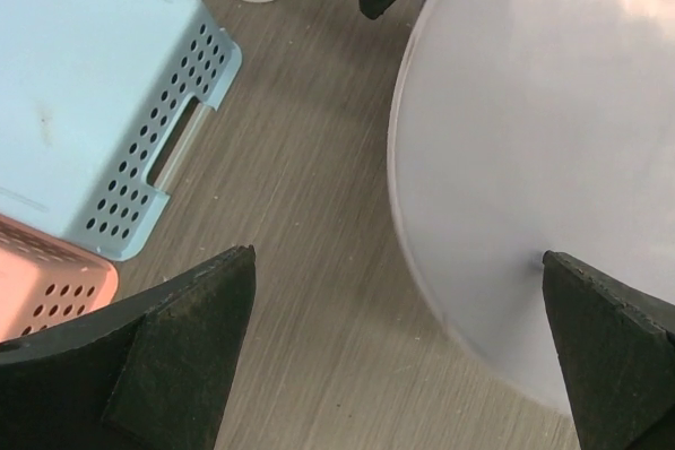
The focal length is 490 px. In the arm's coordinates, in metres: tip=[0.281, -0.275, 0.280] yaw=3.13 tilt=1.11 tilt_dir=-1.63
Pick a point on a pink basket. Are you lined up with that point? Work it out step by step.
Pink basket: at (15, 282)
Where the gripper would land if lowered straight down: (397, 258)
Gap right in the picture ≈ -0.227 m
Gap up in the picture ≈ 0.004 m
Picture right, in the arm's axes = (cos(yaw), sin(yaw)) = (cos(3.13), sin(3.13)) = (-1.000, 0.012)
Picture up, in the arm's axes = (-sin(yaw), cos(yaw)) = (-0.012, -1.000)
Move = gap right × picture right + gap up × picture up = -0.227 × (-1.000, 0.012) + 0.004 × (-0.012, -1.000) = (0.227, -0.007) m
Target = tip + move = (0.281, -0.275) + (0.227, -0.007) = (0.508, -0.282) m
Distance to move = √(0.227² + (-0.007)²) = 0.227 m
Lined up (within 0.02 m)? 0.227 ≥ 0.02, so no
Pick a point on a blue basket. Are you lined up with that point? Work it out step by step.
Blue basket: at (80, 54)
Where the gripper would land if lowered straight down: (397, 258)
Gap right in the picture ≈ -0.205 m
Gap up in the picture ≈ 0.156 m
Picture right, in the arm's axes = (cos(yaw), sin(yaw)) = (cos(3.13), sin(3.13)) = (-1.000, 0.012)
Picture up, in the arm's axes = (-sin(yaw), cos(yaw)) = (-0.012, -1.000)
Move = gap right × picture right + gap up × picture up = -0.205 × (-1.000, 0.012) + 0.156 × (-0.012, -1.000) = (0.203, -0.158) m
Target = tip + move = (0.281, -0.275) + (0.203, -0.158) = (0.484, -0.433) m
Distance to move = √(0.203² + (-0.158)²) = 0.257 m
Lined up (within 0.02 m)? 0.257 ≥ 0.02, so no
